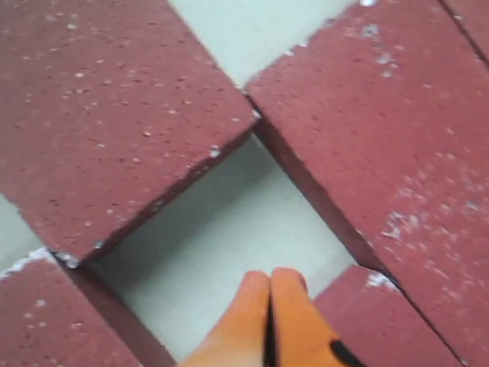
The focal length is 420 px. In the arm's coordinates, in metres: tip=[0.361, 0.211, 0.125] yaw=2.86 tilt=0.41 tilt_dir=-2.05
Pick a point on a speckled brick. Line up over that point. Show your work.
Speckled brick: pixel (121, 109)
Going straight down, the gripper lands at: (249, 250)
Error right in the image ≈ -0.067 m
Error up in the image ≈ 0.073 m
Image right, in the arm's axes = (cos(yaw), sin(yaw)) = (cos(2.86), sin(2.86)) = (-0.961, 0.278)
Image up, in the arm's axes = (-sin(yaw), cos(yaw)) = (-0.278, -0.961)
Move = error right × image right + error up × image up = -0.067 × (-0.961, 0.278) + 0.073 × (-0.278, -0.961) = (0.044, -0.089) m
Target = tip + move = (0.361, 0.211) + (0.044, -0.089) = (0.405, 0.122) m
Distance to move = √(0.044² + (-0.089)²) = 0.099 m
Lined up before moving (within 0.02 m)? 0.099 ≥ 0.02, so no
